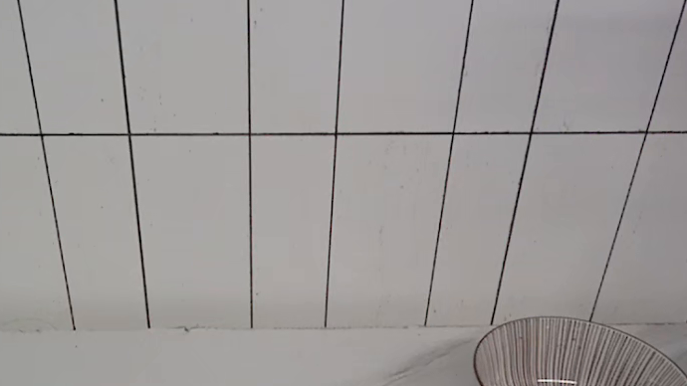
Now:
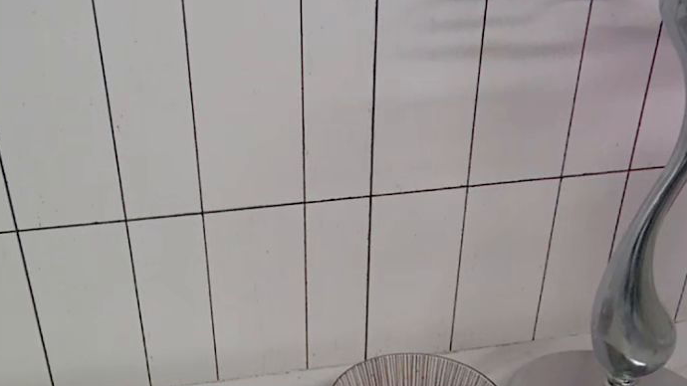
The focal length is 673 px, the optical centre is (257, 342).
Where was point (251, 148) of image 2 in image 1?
[404, 62]
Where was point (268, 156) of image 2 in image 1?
[420, 73]
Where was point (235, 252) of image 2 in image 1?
[365, 183]
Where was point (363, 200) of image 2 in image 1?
[522, 137]
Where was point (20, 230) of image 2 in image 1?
[132, 134]
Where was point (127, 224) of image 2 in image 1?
[250, 138]
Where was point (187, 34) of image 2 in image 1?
out of view
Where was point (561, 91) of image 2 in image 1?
out of view
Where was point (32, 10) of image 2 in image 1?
out of view
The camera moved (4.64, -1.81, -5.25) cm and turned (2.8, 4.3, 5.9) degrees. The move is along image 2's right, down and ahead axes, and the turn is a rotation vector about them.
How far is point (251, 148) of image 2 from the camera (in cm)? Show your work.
Match in image 1: (404, 62)
Lens distortion: small, but non-square pixels can throw off triangulation
Estimated depth ≈ 47.3 cm
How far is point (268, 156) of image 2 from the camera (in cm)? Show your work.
Match in image 1: (420, 73)
Lens distortion: small, but non-square pixels can throw off triangulation
Estimated depth ≈ 47.7 cm
